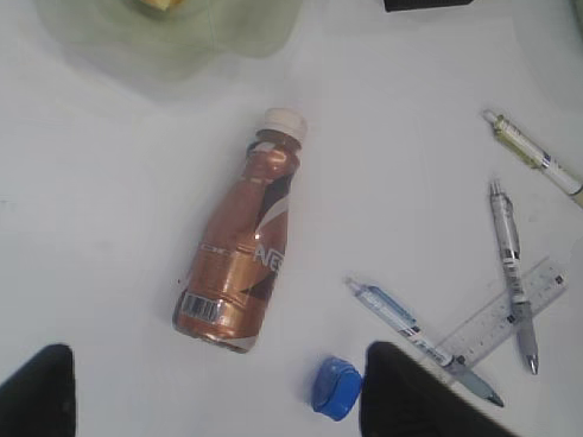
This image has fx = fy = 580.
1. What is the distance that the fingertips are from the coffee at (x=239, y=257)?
around 24.6 cm
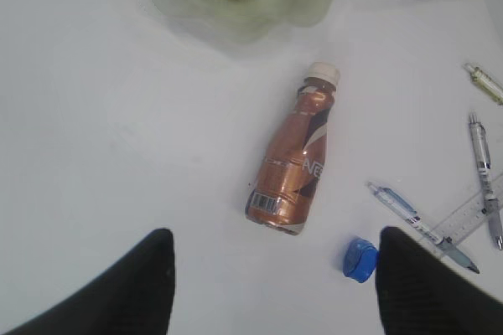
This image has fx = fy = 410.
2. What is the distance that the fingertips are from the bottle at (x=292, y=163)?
around 24.6 cm
